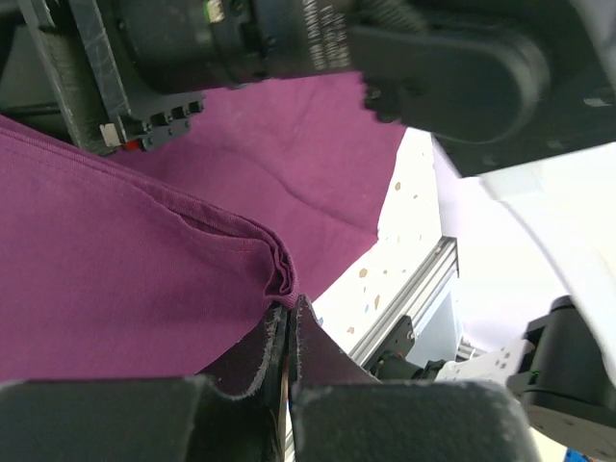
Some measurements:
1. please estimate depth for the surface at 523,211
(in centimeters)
15.1 cm from the camera.
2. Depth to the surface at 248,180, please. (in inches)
12.9 in.
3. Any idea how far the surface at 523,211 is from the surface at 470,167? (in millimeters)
I get 31 mm.
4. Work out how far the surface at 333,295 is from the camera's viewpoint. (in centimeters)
The surface at 333,295 sits about 46.5 cm away.
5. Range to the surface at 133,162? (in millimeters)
About 247 mm.
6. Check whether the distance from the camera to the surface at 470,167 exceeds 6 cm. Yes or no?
yes
